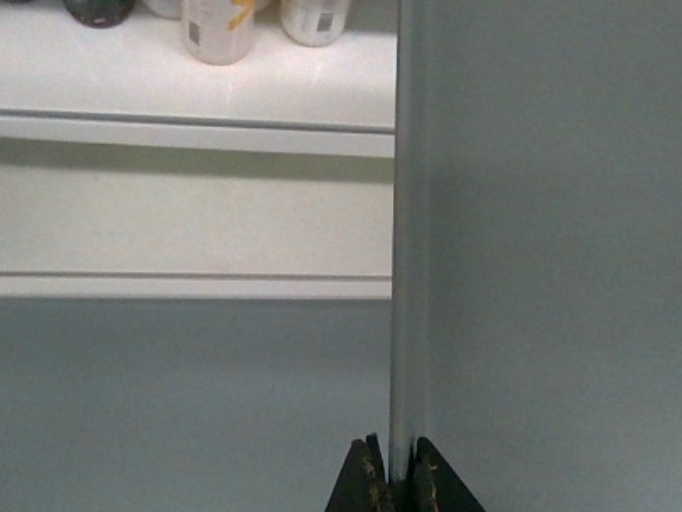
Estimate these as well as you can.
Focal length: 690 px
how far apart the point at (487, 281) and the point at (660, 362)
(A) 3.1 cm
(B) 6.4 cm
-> A
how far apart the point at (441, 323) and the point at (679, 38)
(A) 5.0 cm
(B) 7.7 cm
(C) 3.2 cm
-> B
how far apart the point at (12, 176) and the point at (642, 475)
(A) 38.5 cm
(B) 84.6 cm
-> B
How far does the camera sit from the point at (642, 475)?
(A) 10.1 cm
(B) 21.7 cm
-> A
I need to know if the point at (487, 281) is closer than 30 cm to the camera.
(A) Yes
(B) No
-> A
